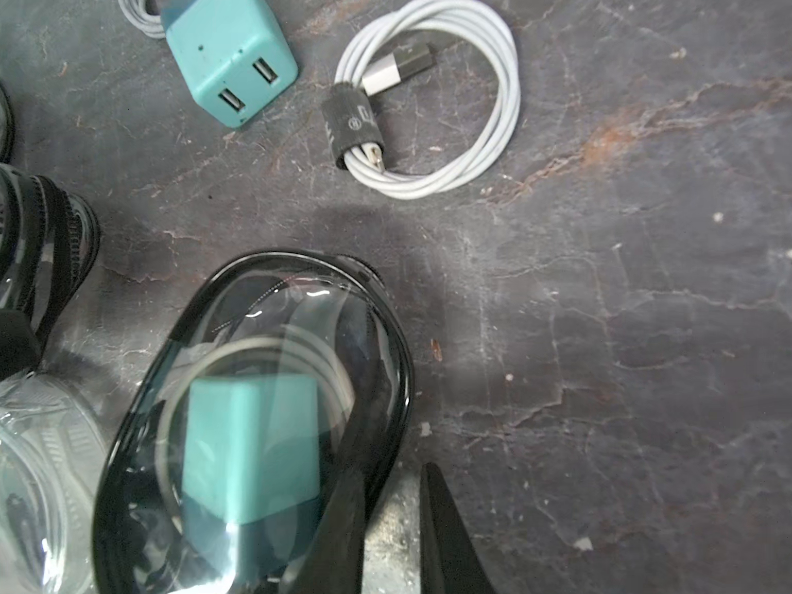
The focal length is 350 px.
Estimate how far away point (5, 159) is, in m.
0.21
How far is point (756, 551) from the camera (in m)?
0.09
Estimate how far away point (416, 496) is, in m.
0.12
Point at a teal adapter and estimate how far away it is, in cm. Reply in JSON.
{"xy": [228, 46], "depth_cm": 13.0}
